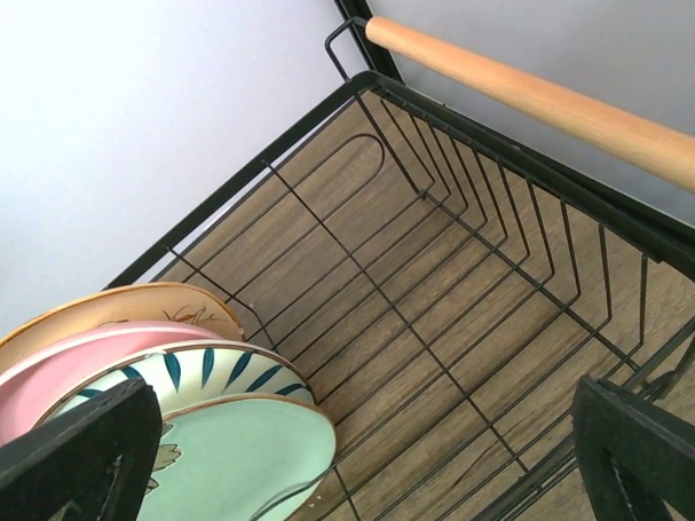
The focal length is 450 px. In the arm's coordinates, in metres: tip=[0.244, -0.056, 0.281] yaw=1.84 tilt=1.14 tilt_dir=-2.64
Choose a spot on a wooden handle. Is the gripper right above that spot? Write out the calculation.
Wooden handle: pixel (543, 103)
Spot straight below the gripper: (495, 490)
Error right in the picture ≈ 0.063 m
Error up in the picture ≈ 0.157 m
Picture right, in the arm's axes = (cos(yaw), sin(yaw)) = (cos(1.84), sin(1.84)) = (-0.266, 0.964)
Picture up, in the arm's axes = (-sin(yaw), cos(yaw)) = (-0.964, -0.266)
Move = error right × picture right + error up × picture up = 0.063 × (-0.266, 0.964) + 0.157 × (-0.964, -0.266) = (-0.168, 0.019) m
New position = tip + move = (0.244, -0.056) + (-0.168, 0.019) = (0.076, -0.037) m
Length of the move = √((-0.168)² + 0.019²) = 0.169 m
Lined up (within 0.02 m)? 0.169 ≥ 0.02, so no
